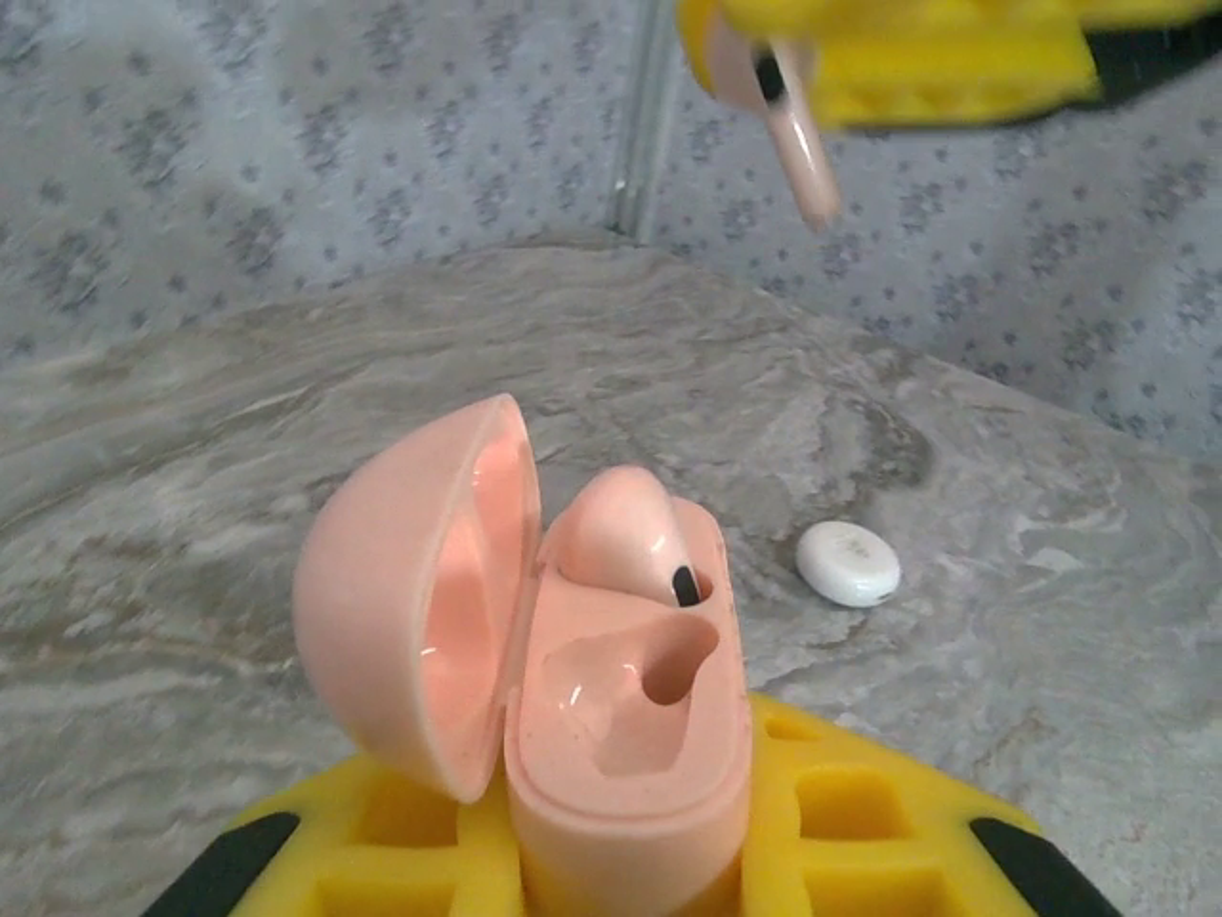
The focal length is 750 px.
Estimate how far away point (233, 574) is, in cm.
30.8
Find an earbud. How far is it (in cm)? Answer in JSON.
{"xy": [617, 543], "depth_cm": 7.5}
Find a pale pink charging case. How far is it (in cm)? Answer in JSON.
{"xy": [447, 644], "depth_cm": 6.4}
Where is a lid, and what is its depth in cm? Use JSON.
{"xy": [417, 554], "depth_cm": 5.7}
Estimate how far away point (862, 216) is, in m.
0.71
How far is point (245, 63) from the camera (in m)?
0.46
